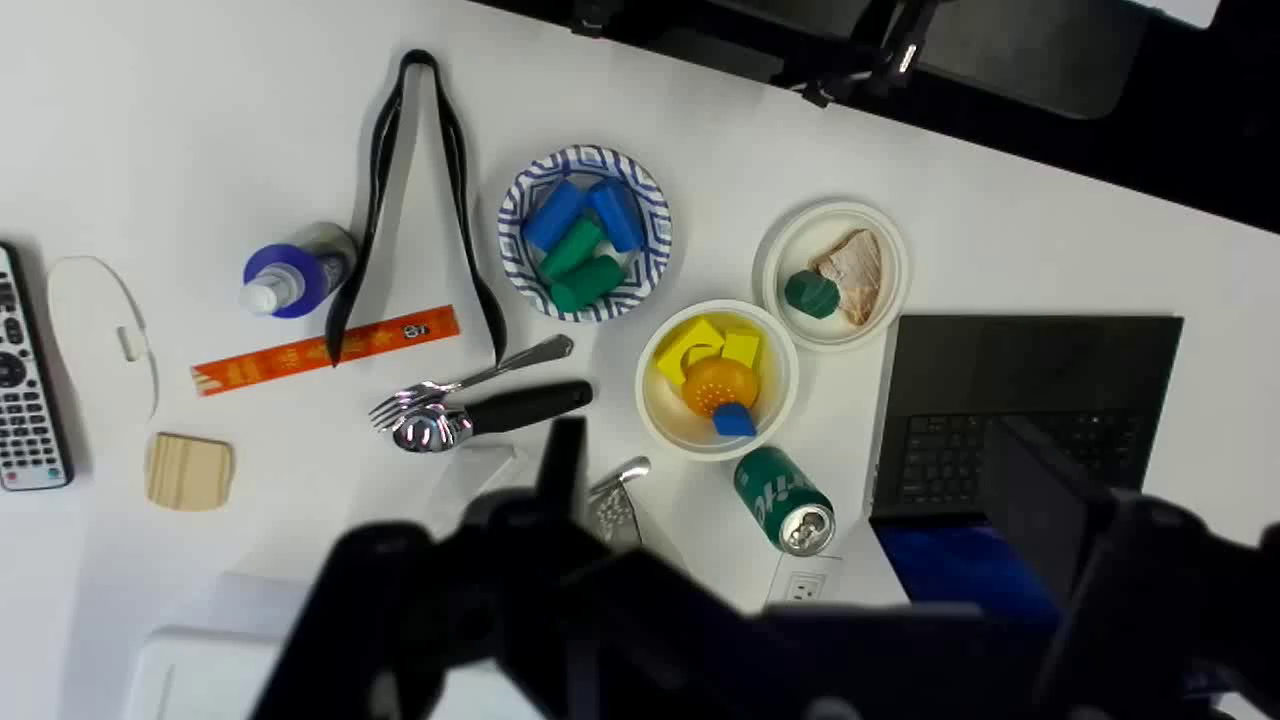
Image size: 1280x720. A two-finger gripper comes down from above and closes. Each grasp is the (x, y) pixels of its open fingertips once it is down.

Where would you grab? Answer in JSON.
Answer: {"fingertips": [[239, 253], [312, 317]]}

